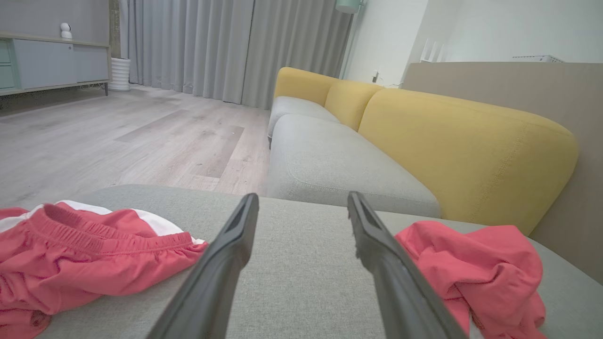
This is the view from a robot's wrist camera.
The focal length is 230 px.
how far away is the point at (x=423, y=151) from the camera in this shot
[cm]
Estimated at 97.9 centimeters.
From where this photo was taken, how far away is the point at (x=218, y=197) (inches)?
Roughly 17.6 inches from the viewpoint.
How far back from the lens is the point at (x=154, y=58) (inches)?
Roughly 129.2 inches.
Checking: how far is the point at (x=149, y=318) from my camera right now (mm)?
Somewhere near 213 millimeters.
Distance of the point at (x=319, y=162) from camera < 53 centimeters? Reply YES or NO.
NO
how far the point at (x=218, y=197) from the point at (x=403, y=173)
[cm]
roughly 73.6 centimeters
